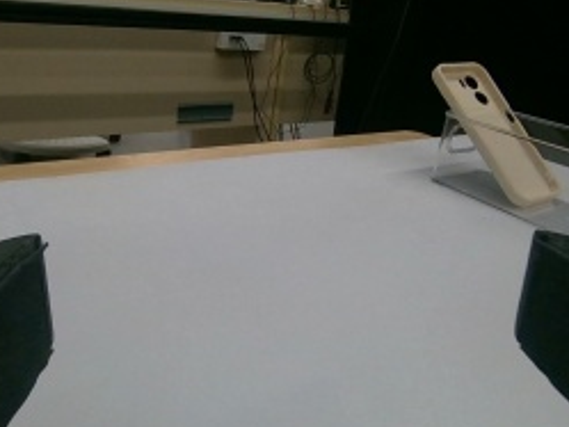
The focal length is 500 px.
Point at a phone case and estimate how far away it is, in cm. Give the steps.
Pixel: (478, 103)
Endpoints: (452, 65), (543, 204)
Apparent span = √((543 − 452)² + (204 − 65)²) = 166 px
Physical span ≈ 17.5 cm
Distance = focal length × physical span ÷ apparent span = 500 × 17.5 ÷ 166 = 52.7 cm
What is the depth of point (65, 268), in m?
0.307
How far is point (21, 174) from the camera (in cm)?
49.1
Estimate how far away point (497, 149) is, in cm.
47.0
